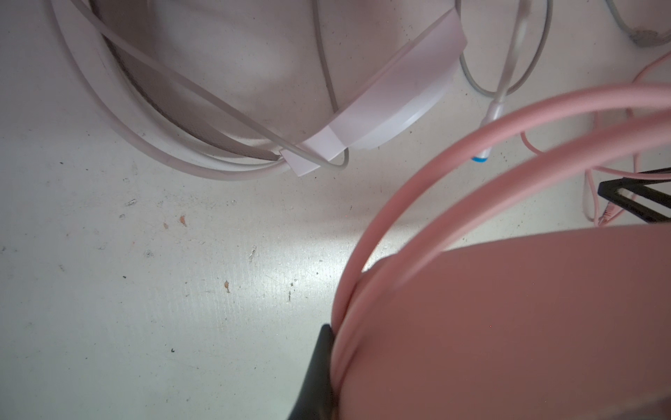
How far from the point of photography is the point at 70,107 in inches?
6.00

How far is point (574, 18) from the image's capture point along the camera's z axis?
0.256 m

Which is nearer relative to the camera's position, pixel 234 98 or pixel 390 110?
pixel 390 110

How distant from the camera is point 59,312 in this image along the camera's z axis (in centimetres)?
17.4

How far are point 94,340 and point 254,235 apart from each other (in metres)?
0.143

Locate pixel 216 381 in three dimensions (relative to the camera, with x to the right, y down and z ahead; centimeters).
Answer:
(-11.4, 15.5, 22.2)

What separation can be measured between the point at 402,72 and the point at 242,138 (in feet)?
0.424

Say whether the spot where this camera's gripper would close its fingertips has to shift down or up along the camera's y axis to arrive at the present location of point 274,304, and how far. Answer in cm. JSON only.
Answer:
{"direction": "down", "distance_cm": 3.6}

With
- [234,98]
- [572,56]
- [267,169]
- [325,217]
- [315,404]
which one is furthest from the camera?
[572,56]

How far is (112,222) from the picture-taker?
6.77 inches

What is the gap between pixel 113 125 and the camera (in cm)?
16.1

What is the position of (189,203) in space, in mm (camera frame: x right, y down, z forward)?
(-116, -2, 184)

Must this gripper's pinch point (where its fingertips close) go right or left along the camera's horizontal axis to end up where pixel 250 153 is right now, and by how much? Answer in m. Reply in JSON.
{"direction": "left", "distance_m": 0.055}

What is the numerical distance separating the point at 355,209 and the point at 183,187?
0.145 metres

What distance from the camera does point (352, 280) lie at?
0.080 meters

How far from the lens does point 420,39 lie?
11.1 cm

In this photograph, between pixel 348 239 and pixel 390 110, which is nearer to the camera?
pixel 390 110

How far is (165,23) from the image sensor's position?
0.517ft

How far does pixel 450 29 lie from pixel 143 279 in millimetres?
258

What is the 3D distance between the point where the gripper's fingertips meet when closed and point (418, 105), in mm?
114

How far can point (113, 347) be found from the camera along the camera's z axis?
0.623 feet

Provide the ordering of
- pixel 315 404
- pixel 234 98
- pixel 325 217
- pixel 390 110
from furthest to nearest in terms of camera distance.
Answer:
pixel 325 217
pixel 234 98
pixel 390 110
pixel 315 404

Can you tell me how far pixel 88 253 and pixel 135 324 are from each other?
0.064m

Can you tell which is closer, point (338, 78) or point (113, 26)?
point (113, 26)

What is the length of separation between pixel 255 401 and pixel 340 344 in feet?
0.801

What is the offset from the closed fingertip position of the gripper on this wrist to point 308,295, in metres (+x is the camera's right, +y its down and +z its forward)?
(-0.028, 0.031, 0.137)

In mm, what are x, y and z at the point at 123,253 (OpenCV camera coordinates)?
(-163, 34, 178)
